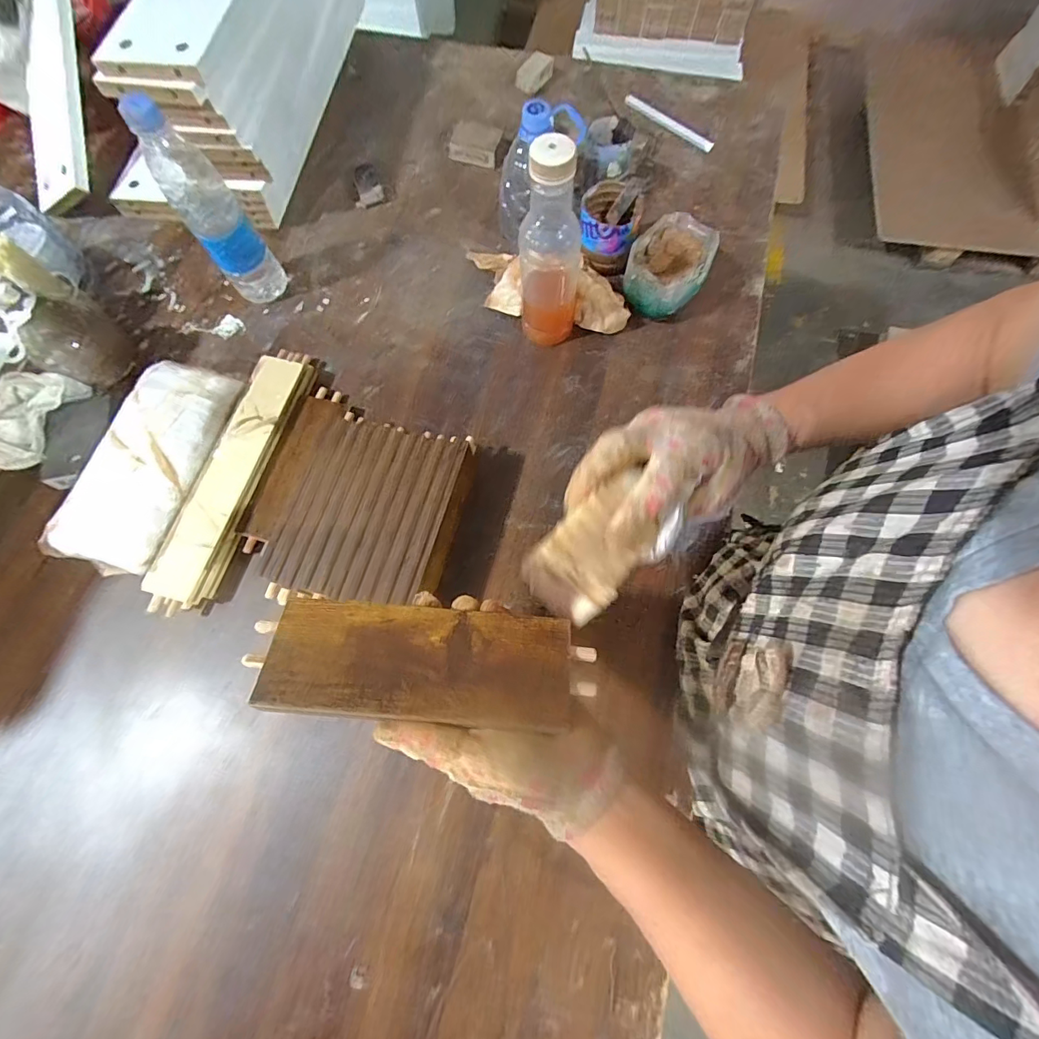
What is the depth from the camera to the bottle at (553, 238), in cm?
47.7
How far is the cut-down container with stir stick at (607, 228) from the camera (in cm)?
56.8
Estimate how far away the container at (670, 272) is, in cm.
55.5
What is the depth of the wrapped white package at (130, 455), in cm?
49.2
